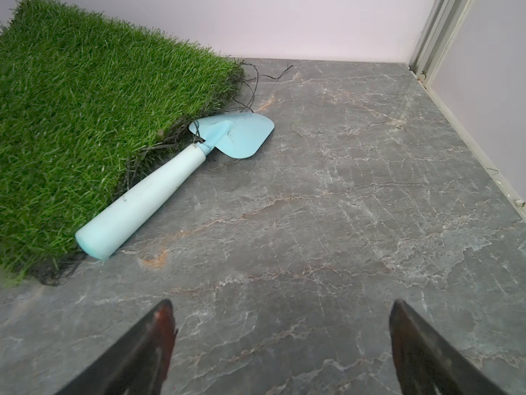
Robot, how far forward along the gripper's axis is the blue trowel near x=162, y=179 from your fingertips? about 107 millimeters
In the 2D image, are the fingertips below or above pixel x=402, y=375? above
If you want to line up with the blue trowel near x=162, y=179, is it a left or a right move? left
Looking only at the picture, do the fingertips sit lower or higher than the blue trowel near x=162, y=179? lower
